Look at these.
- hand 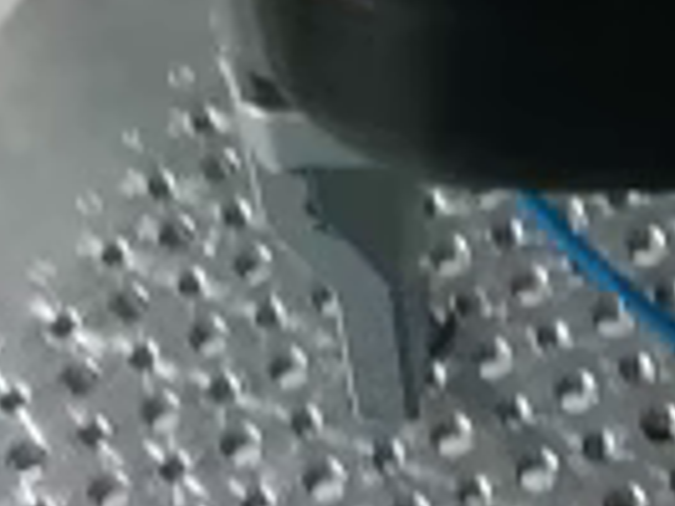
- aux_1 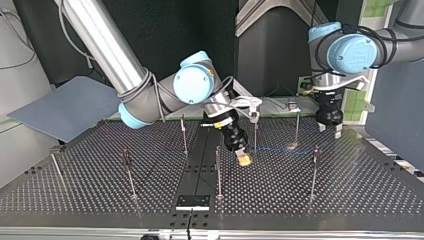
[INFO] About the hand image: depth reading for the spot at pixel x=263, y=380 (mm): 344
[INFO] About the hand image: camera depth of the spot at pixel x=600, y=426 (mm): 325
